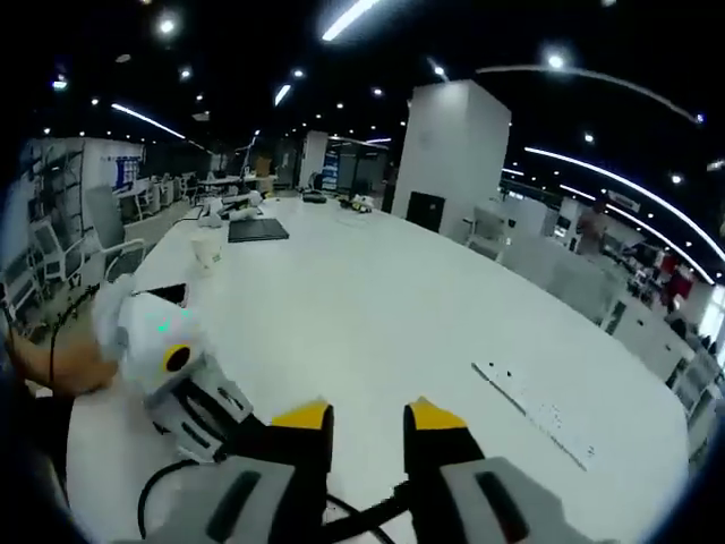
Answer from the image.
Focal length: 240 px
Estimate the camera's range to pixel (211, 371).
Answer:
16.1 centimeters.
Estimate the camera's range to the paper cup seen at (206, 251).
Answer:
38.1 centimeters.
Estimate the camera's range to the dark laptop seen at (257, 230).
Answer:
71.0 centimeters.
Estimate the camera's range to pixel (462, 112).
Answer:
210.6 centimeters.
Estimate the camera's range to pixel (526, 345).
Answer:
37.1 centimeters.
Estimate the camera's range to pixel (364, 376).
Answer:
27.3 centimeters.
